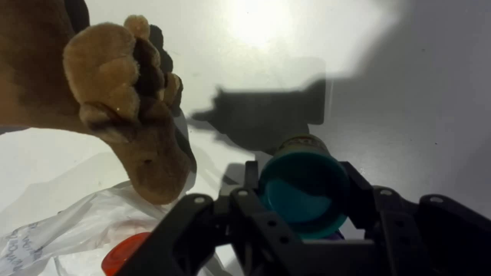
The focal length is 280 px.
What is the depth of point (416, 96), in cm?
20.4
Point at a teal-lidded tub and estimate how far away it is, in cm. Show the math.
Pixel: (302, 188)
Opposite edges: (272, 155), (346, 219)
Span in the image = √((346 - 272)² + (219 - 155)²) = 98 px
Physical span ≈ 4.9 cm
Depth = focal length × physical span / span in the image = 280 × 4.9 / 98 = 14.0 cm
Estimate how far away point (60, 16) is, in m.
0.188
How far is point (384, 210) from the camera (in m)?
0.106
